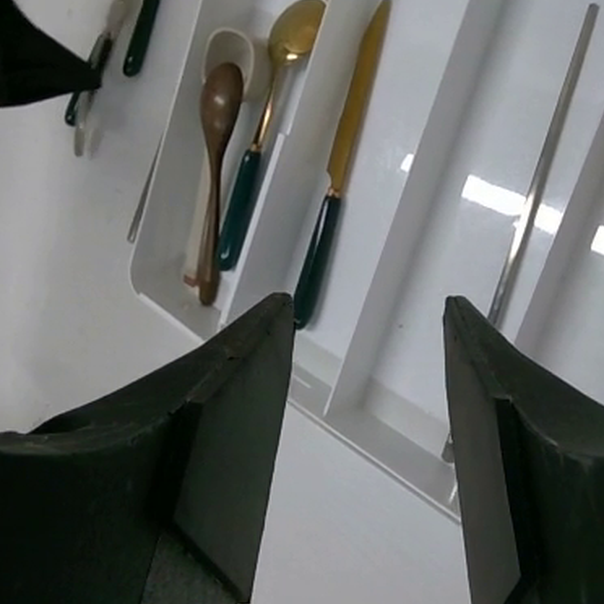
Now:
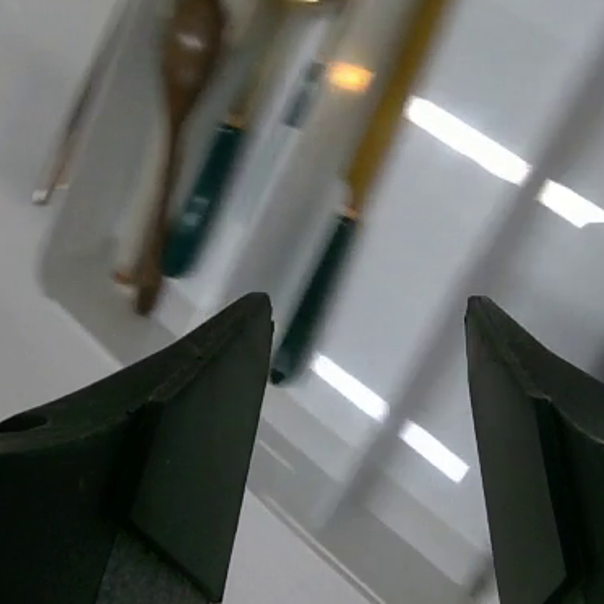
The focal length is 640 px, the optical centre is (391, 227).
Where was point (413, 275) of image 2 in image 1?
[378, 229]
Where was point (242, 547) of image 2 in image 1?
[286, 470]
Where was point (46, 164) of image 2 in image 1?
[137, 213]
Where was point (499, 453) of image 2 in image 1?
on the gripper
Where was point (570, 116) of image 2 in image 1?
[462, 96]
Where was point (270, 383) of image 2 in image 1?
[293, 332]
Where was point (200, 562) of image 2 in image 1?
on the gripper
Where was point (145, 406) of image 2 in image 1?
on the gripper
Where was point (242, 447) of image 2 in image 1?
on the gripper
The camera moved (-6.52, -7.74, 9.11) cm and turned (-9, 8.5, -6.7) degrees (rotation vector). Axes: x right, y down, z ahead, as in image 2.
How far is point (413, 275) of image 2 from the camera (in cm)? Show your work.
Same point in image 1: (378, 229)
Lens distortion: small
Corrected for the turn = (378, 229) rotated by (9, -8.5, 6.7) degrees = (287, 120)
Shift in y = 120 - 275 = -155 px
Pixels from centre = 120 - 227 = -107 px
Depth = (focal length · move down - pixels from centre · move ahead) / shift = (640 · (-7.74) - (-107) · 9.11) / (-155) = (-4953.6 - (-974.77)) / (-155) = -3978.83 / (-155) = 25.7 cm
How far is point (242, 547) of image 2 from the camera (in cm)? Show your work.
Same point in image 1: (286, 470)
Lens distortion: small
Corrected for the turn = (286, 470) rotated by (9, -8.5, 6.7) degrees = (170, 349)
Shift in y = 349 - 547 = -198 px
Pixels from centre = 349 - 227 = 122 px
Depth = (focal length · move down - pixels from centre · move ahead) / shift = (640 · (-7.74) - 122 · 9.11) / (-198) = (-4953.6 - 1111.42) / (-198) = -6065.02 / (-198) = 30.6 cm
